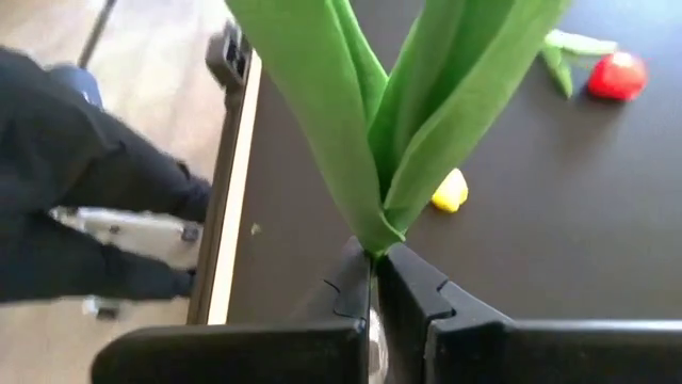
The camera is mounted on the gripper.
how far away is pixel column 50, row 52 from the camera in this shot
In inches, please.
Roughly 86 inches from the viewpoint.

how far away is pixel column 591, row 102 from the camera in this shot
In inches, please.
Roughly 13 inches from the viewpoint.

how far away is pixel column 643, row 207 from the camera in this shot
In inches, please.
Roughly 11 inches from the viewpoint.

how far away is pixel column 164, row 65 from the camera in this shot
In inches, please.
Roughly 74 inches from the viewpoint.

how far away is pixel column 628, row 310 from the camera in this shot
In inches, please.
Roughly 10 inches from the viewpoint.

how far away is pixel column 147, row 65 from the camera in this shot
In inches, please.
Roughly 76 inches from the viewpoint.

